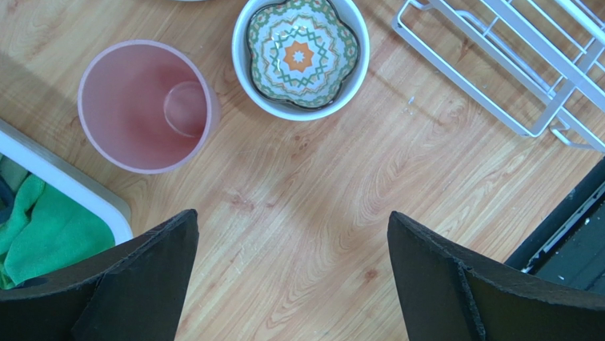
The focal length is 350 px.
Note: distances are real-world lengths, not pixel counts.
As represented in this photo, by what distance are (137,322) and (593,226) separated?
0.492 meters

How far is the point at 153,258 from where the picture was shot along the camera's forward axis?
3.93 inches

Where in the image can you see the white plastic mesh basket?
(45,166)

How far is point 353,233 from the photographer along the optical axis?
0.385 m

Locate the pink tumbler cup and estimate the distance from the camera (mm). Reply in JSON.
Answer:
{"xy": [146, 105], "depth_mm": 313}

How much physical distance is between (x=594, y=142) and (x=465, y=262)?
335 mm

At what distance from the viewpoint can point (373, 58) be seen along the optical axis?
35.5 cm

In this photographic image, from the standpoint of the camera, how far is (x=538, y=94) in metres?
0.330

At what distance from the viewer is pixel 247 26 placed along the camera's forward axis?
0.971ft

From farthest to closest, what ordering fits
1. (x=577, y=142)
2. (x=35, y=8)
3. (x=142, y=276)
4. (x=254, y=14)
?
1. (x=577, y=142)
2. (x=35, y=8)
3. (x=254, y=14)
4. (x=142, y=276)

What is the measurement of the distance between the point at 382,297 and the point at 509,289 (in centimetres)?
35.6

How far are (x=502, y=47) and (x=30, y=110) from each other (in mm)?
486

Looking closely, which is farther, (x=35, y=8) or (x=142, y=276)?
(x=35, y=8)

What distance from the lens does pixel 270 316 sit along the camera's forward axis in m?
0.395

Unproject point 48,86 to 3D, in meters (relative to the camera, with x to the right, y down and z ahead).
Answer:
(-0.254, -0.084, 0.338)

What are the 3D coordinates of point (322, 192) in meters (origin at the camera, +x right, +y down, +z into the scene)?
(0.021, 0.024, 0.375)

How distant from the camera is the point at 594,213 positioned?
39.9cm

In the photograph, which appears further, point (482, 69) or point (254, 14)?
point (482, 69)

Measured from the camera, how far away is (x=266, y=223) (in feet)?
1.235
